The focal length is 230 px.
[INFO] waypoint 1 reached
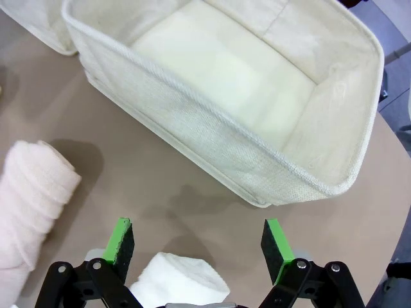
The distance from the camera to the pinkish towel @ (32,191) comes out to 6.6 in.
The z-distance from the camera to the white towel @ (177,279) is 7.0 in.
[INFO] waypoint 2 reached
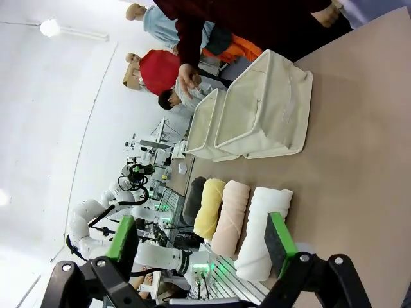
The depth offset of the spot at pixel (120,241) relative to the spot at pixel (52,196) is -166.7 in.
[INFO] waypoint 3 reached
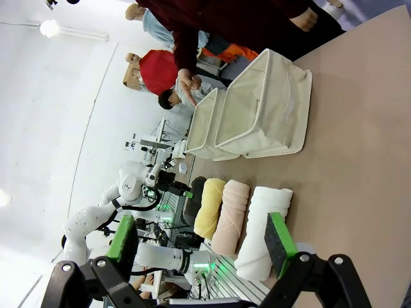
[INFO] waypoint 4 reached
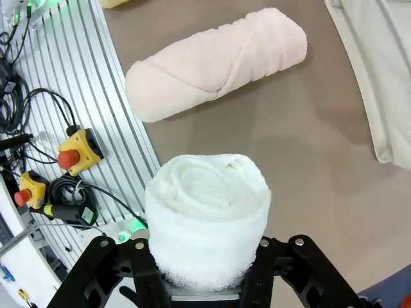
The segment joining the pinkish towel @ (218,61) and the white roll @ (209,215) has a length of 7.7 in.
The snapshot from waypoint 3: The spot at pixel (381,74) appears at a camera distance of 12.4 in.
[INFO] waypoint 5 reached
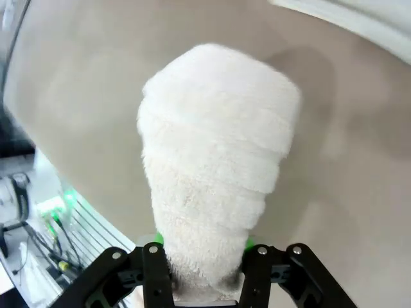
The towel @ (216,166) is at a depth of 3.6 in.
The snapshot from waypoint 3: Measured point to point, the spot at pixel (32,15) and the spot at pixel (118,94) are 121.4 in apart.
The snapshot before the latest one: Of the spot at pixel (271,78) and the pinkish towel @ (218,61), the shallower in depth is the pinkish towel @ (218,61).
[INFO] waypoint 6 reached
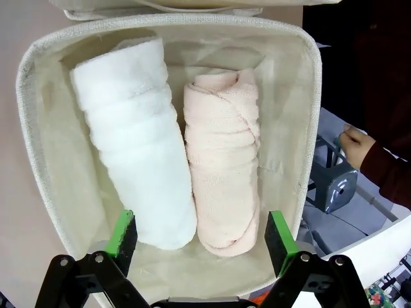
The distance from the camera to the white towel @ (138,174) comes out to 7.3 in.
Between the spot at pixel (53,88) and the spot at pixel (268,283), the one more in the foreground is the spot at pixel (53,88).
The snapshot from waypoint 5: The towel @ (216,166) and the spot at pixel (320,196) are 5.4 in apart.
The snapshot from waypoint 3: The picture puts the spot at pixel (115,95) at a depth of 194.3 in.
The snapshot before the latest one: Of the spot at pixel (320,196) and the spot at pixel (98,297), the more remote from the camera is the spot at pixel (320,196).
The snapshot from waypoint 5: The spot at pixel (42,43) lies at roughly 12.9 in from the camera.
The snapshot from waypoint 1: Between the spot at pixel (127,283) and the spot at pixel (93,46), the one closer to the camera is the spot at pixel (93,46).
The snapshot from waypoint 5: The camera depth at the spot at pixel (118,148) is 10.5 in.
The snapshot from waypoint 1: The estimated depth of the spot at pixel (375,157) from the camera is 12.2 in.
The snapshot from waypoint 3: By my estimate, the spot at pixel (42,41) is 163.3 in from the camera.
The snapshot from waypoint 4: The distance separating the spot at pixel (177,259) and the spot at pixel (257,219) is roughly 1.4 in.
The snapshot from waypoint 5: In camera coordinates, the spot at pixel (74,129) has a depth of 11.7 in.
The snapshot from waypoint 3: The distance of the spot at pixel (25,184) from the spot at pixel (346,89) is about 228.3 in.
